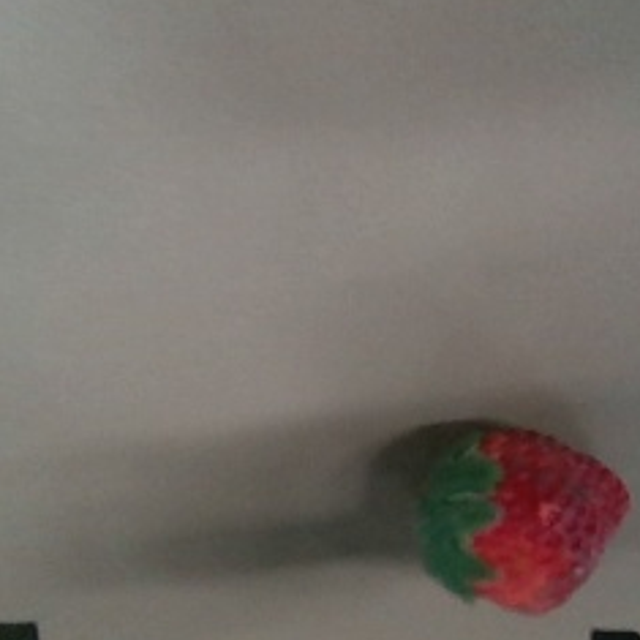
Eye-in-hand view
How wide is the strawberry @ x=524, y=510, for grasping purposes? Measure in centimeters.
3.1 cm, roughly.
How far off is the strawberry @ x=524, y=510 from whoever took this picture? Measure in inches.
Around 6.9 in.
